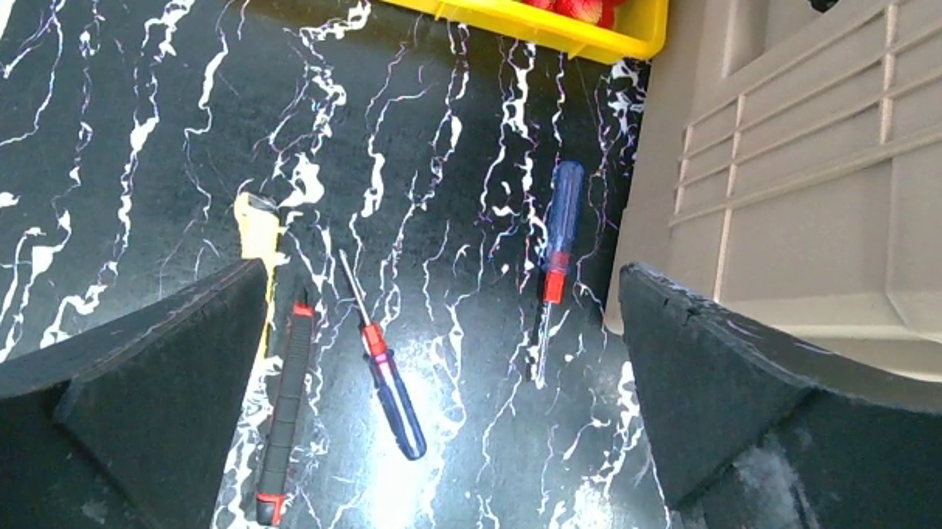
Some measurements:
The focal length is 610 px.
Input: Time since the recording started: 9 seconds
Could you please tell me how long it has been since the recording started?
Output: 9 seconds
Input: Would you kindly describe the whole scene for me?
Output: Several hand tools lie on a black surface with white marble-like veins, seen between two dark gripper fingers. Among them are two screwdrivers, a slim dark tool with red ends and a yellow item partly hidden by a finger. A yellow container with red contents is at the top, and a beige plastic bin or case is on the right.
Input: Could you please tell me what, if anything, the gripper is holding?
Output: It isn't holding anything.
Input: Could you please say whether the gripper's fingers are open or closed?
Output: They are open.
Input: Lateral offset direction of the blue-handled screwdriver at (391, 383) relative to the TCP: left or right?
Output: left
